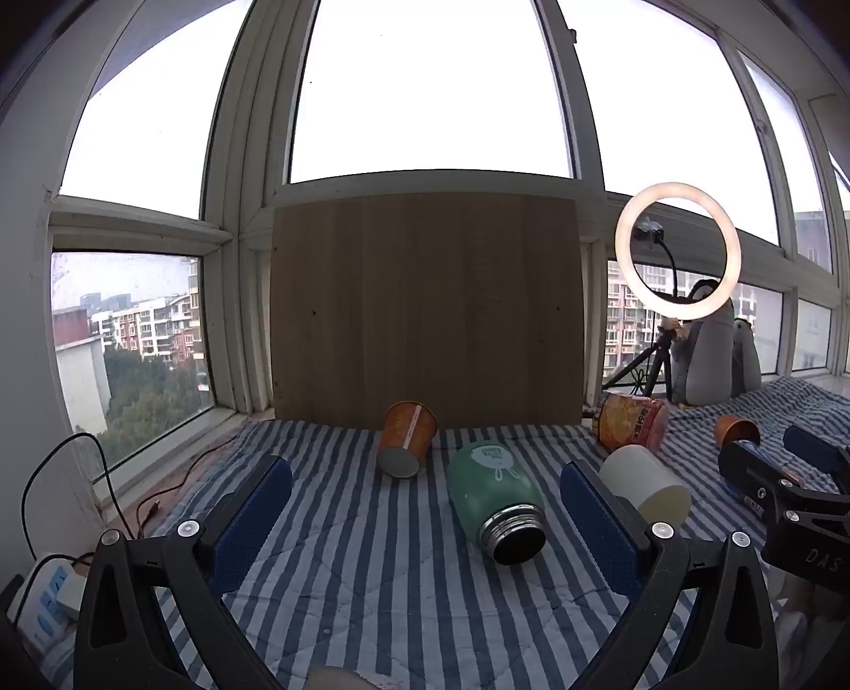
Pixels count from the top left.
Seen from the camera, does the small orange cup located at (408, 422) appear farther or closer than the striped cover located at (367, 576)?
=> farther
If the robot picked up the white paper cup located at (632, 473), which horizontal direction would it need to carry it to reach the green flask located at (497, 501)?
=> left
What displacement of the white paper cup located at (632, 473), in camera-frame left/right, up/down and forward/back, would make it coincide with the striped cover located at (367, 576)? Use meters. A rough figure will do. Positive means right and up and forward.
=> (-0.24, -0.07, -0.03)
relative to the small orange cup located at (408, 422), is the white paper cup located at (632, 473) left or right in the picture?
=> right
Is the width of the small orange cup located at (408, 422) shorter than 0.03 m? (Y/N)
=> N.
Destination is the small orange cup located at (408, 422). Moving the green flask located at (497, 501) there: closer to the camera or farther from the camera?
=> farther
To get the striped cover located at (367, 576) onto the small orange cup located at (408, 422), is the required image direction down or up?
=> up
